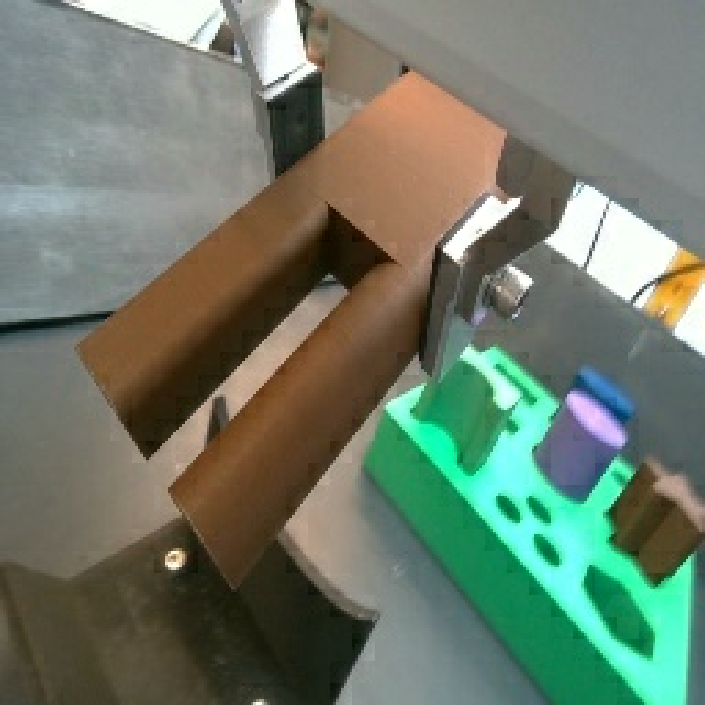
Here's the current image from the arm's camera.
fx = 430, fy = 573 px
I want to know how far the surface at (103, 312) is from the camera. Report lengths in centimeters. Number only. 35
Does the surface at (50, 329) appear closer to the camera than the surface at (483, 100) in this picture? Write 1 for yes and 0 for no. 0
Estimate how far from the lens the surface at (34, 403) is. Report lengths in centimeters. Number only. 28
